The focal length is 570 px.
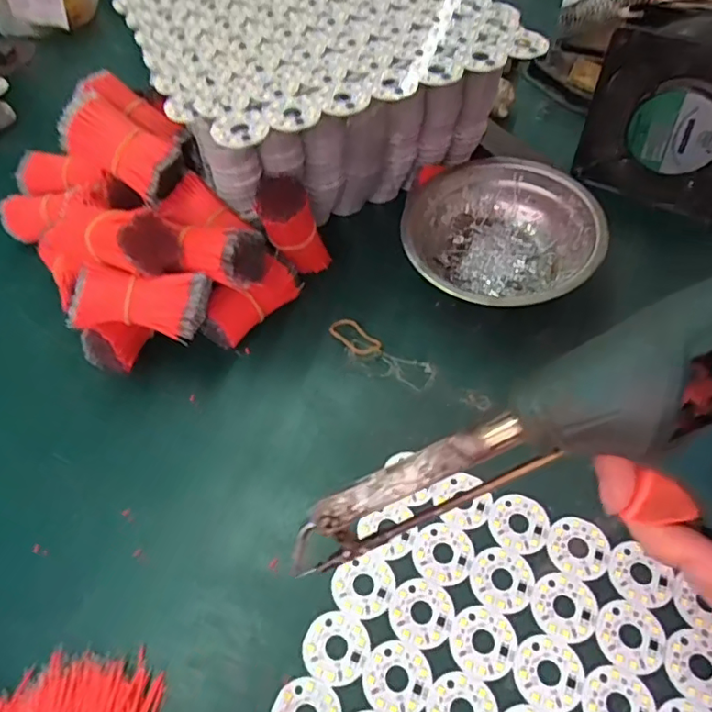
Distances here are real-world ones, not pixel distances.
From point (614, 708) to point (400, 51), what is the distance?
14.32 inches

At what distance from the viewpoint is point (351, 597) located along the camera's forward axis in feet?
0.91

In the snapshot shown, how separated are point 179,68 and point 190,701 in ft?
1.13

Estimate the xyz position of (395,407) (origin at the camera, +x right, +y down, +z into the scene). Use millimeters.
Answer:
(24, 31, 341)

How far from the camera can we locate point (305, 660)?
0.866ft

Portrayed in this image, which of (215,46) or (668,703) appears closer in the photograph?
(668,703)

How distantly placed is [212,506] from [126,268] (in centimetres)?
14.5

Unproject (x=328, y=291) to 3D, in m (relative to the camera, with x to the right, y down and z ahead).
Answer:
(-0.019, -0.047, 0.407)

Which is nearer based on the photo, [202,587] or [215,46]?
[202,587]

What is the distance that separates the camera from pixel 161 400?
0.35m

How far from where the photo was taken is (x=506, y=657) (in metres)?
0.26

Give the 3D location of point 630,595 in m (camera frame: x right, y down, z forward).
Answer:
(0.133, 0.116, 0.274)

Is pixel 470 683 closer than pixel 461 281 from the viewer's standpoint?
Yes

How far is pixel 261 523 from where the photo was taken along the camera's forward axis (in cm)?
30.6

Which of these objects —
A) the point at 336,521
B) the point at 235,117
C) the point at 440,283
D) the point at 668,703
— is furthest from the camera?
the point at 440,283

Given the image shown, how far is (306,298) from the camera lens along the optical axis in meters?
0.40

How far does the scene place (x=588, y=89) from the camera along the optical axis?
1.637 feet

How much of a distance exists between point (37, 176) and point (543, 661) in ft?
1.53

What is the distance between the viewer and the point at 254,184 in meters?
0.37

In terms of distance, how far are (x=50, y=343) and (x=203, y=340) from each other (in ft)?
0.34

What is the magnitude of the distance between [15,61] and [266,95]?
433mm

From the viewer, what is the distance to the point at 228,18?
0.38 meters

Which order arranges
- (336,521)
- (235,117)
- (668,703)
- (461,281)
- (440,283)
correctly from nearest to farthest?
(336,521) → (668,703) → (235,117) → (440,283) → (461,281)
